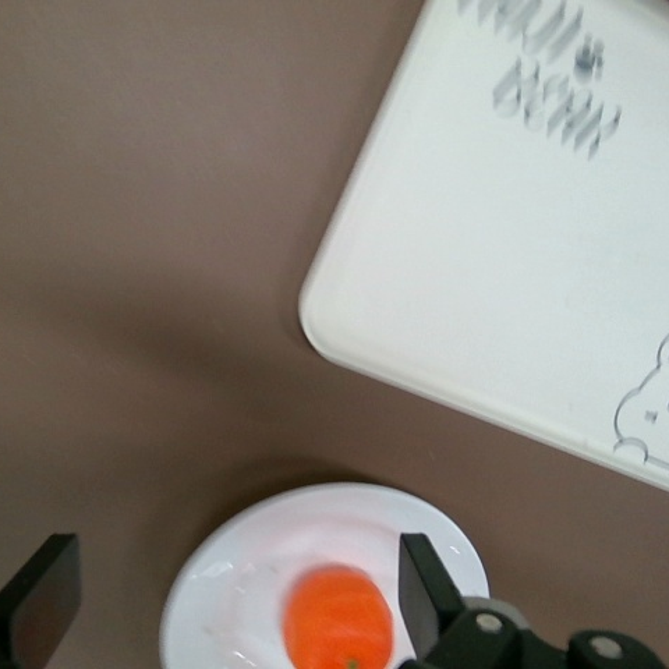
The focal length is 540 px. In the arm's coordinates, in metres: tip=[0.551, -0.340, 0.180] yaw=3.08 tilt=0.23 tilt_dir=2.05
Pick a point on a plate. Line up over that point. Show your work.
Plate: pixel (229, 594)
Where the gripper would land: (223, 358)
Error right in the picture ≈ -0.005 m
Error up in the picture ≈ -0.169 m
Picture right, in the arm's axes = (cos(yaw), sin(yaw)) = (cos(3.08), sin(3.08)) = (-0.998, 0.062)
Picture up, in the arm's axes = (-sin(yaw), cos(yaw)) = (-0.062, -0.998)
Move = error right * picture right + error up * picture up = -0.005 * (-0.998, 0.062) + (-0.169) * (-0.062, -0.998) = (0.015, 0.168) m
New position = tip + move = (0.551, -0.340) + (0.015, 0.168) = (0.566, -0.172) m
Length of the move = sqrt(0.015^2 + 0.168^2) = 0.169 m
Lined up already (within 0.02 m)? 0.169 >= 0.02, so no
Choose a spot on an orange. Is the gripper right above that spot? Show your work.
Orange: pixel (339, 620)
Where the gripper would land: (223, 358)
Error right in the picture ≈ 0.065 m
Error up in the picture ≈ -0.163 m
Picture right, in the arm's axes = (cos(yaw), sin(yaw)) = (cos(3.08), sin(3.08)) = (-0.998, 0.062)
Picture up, in the arm's axes = (-sin(yaw), cos(yaw)) = (-0.062, -0.998)
Move = error right * picture right + error up * picture up = 0.065 * (-0.998, 0.062) + (-0.163) * (-0.062, -0.998) = (-0.055, 0.167) m
New position = tip + move = (0.551, -0.340) + (-0.055, 0.167) = (0.496, -0.173) m
Length of the move = sqrt((-0.055)^2 + 0.167^2) = 0.176 m
Lined up (within 0.02 m)? 0.176 >= 0.02, so no
